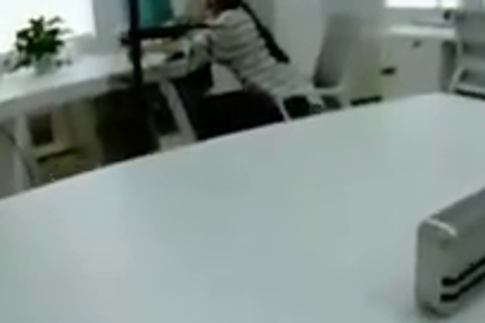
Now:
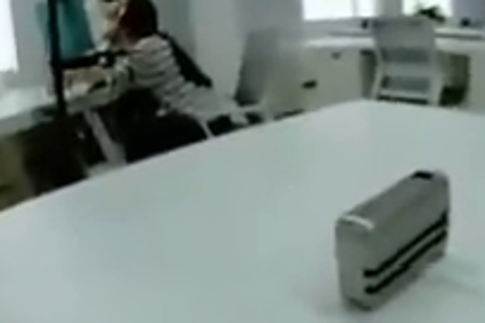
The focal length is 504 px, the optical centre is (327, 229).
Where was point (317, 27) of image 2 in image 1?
[399, 14]
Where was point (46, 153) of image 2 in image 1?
[119, 119]
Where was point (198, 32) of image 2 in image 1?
[278, 10]
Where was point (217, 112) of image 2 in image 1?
[294, 92]
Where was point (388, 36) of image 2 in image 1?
[470, 30]
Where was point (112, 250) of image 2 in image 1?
[183, 229]
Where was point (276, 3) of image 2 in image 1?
out of view
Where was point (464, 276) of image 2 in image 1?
out of view
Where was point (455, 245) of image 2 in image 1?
out of view
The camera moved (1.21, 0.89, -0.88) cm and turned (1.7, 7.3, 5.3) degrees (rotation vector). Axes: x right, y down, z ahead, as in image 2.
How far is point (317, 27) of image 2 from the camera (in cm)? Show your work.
In image 1: (399, 14)
Lens distortion: too large to triangulate
Depth by eye ≈ 530.6 cm
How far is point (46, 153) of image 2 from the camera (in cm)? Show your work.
In image 1: (119, 119)
Lens distortion: too large to triangulate
Depth by eye ≈ 237.9 cm
